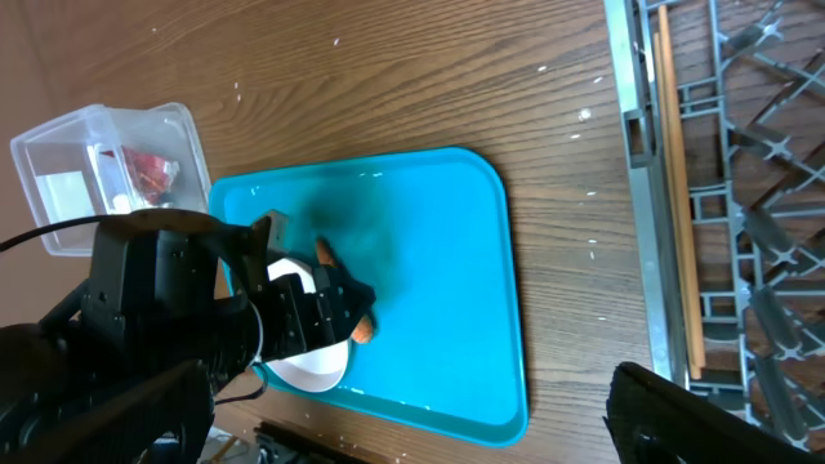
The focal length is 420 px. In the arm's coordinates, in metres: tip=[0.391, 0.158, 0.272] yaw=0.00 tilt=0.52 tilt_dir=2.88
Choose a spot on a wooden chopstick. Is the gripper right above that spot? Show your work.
Wooden chopstick: at (663, 47)
Where the gripper would land: (583, 184)
Offset right in the image ≈ 0.040 m
Offset up in the image ≈ 0.095 m
Image right, in the arm's axes = (cos(yaw), sin(yaw)) = (cos(0.00), sin(0.00)) = (1.000, 0.000)
Image up, in the arm's axes = (-sin(yaw), cos(yaw)) = (0.000, 1.000)
Move = offset right × image right + offset up × image up = 0.040 × (1.000, 0.000) + 0.095 × (0.000, 1.000) = (0.040, 0.095) m
Goal = tip + move = (0.391, 0.158) + (0.040, 0.095) = (0.431, 0.253) m
Length of the move = √(0.040² + 0.095²) = 0.103 m
Lined up (within 0.02 m)? 0.103 ≥ 0.02, so no
